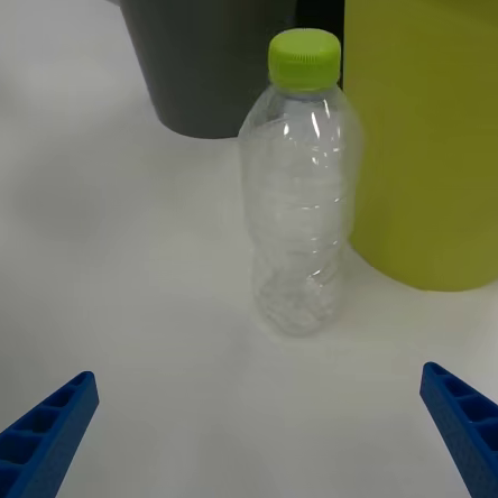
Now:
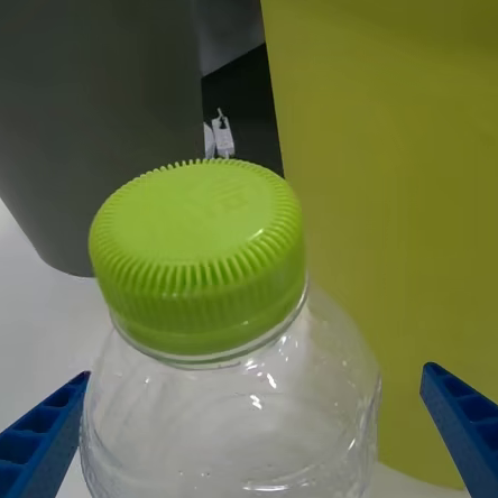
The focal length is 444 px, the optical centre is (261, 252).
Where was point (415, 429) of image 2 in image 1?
[397, 232]
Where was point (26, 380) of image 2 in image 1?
[151, 193]
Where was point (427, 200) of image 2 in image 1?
[409, 66]
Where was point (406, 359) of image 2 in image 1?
[395, 173]
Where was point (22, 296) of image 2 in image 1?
[146, 143]
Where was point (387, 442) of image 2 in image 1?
[381, 248]
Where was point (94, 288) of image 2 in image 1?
[197, 145]
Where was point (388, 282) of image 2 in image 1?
[389, 119]
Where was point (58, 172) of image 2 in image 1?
[191, 51]
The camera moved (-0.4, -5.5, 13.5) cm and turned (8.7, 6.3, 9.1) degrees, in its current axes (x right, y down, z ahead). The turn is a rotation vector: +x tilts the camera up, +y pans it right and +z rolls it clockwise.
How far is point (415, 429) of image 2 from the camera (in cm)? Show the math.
Match in image 1: (397, 232)
Lens distortion: small
Corrected for the turn = (397, 232) rotated by (-8.7, -6.3, -9.1) degrees = (346, 282)
Parallax in y = 282 - 429 = -147 px
Pixels from centre = 282 - 252 = 30 px
Depth = (focal length * move down - pixels from centre * move ahead) / parallax = (444 * (-5.5) - 30 * 13.5) / (-147) = (-2442 - 405) / (-147) = -2847 / (-147) = 19.4 cm
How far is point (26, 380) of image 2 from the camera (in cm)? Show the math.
Match in image 1: (151, 193)
Lens distortion: small
Corrected for the turn = (151, 193) rotated by (-8.7, -6.3, -9.1) degrees = (96, 282)
Parallax in y = 282 - 380 = -98 px
Pixels from centre = 282 - 252 = 30 px
Depth = (focal length * move down - pixels from centre * move ahead) / parallax = (444 * (-5.5) - 30 * 13.5) / (-98) = (-2442 - 405) / (-98) = -2847 / (-98) = 29.1 cm
